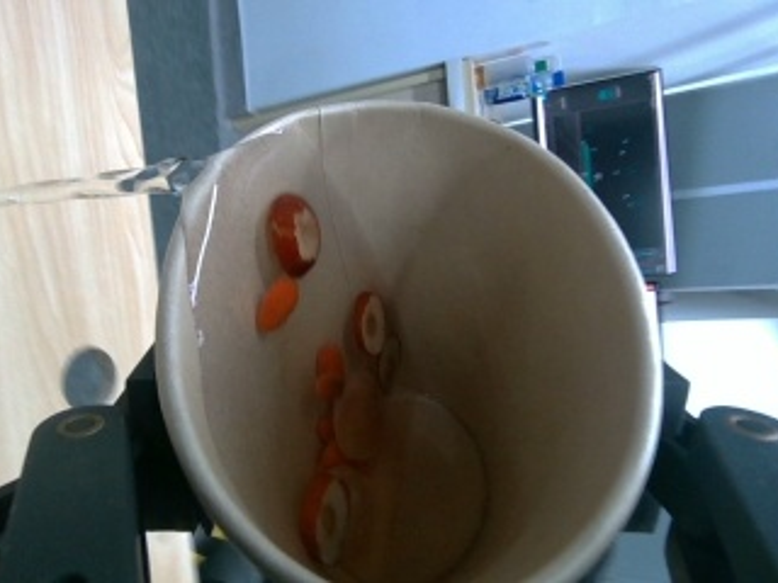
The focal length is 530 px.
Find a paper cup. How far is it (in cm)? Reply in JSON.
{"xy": [468, 229], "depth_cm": 11.9}
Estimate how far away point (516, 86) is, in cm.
147.4
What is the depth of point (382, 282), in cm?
13.8
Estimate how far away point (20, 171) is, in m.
0.361
